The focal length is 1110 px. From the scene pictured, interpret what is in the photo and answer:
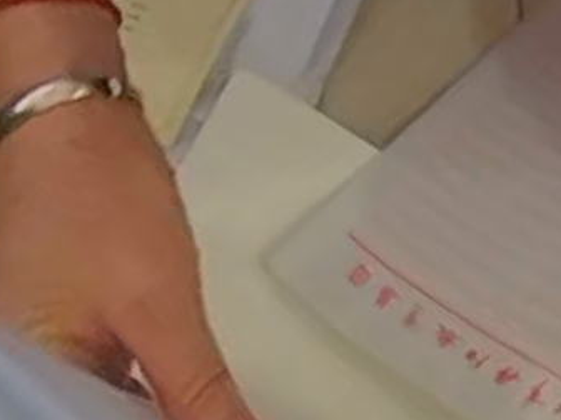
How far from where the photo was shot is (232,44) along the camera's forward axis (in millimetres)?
546

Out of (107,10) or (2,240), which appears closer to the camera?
(2,240)

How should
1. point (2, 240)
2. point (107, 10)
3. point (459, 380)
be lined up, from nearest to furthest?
1. point (2, 240)
2. point (107, 10)
3. point (459, 380)

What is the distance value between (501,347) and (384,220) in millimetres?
76

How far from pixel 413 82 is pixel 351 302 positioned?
13.1 cm

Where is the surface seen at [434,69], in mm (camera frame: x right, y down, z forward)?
(77, -71, 551)

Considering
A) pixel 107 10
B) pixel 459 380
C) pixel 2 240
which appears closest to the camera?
pixel 2 240

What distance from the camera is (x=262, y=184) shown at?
0.487 meters

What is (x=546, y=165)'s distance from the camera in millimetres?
488

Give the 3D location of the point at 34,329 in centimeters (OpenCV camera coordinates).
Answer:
(-6.1, 3.0, 28.8)

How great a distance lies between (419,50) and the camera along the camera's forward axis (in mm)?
556

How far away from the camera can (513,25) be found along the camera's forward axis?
553mm

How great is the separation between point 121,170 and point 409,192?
212 mm

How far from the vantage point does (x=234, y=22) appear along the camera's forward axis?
54.7 centimetres

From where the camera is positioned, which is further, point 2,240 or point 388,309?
point 388,309

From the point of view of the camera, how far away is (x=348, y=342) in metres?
0.474

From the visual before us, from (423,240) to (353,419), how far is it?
0.269ft

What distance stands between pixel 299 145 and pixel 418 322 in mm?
98

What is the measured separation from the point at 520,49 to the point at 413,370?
0.559ft

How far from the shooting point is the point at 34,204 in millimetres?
295

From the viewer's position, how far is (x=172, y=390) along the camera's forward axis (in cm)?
29.7

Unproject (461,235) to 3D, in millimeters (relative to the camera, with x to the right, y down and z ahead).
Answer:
(78, 11, 476)
